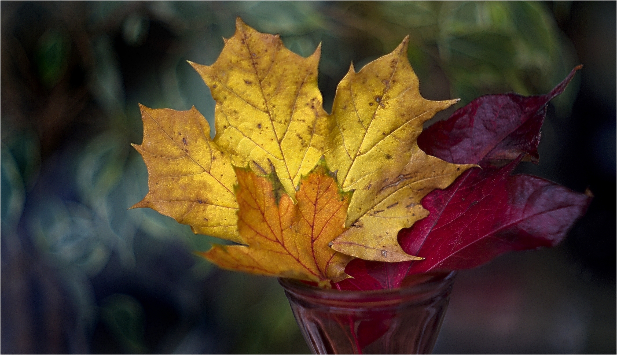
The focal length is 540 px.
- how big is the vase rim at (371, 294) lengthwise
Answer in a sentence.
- The true length of the vase rim at (371, 294), not its pixel size, is 76 millimetres.
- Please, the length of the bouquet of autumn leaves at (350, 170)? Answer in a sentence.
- The longest visible dimension of the bouquet of autumn leaves at (350, 170) is 206 millimetres.
